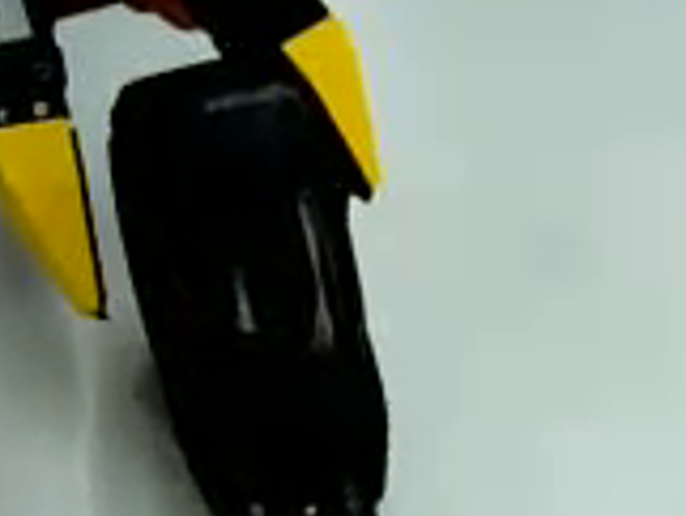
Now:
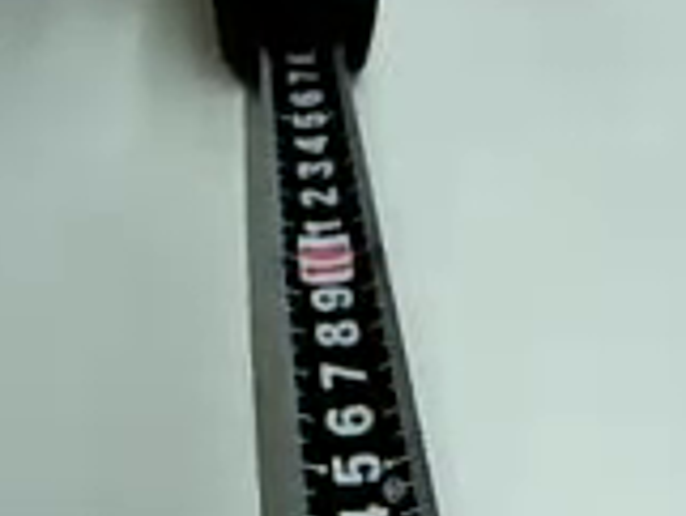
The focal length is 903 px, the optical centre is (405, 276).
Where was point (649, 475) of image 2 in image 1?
out of view
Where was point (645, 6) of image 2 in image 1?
[677, 274]
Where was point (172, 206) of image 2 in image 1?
out of view
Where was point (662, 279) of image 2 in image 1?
out of view
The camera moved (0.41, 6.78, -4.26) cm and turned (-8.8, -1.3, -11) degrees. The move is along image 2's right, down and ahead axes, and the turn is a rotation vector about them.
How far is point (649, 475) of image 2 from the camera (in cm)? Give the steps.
Same point in image 1: out of view, so can't triangulate
Depth by eye ≈ 16.1 cm
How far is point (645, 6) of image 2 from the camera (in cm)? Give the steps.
Same point in image 1: (677, 274)
Lens distortion: too large to triangulate
Depth by eye ≈ 28.7 cm
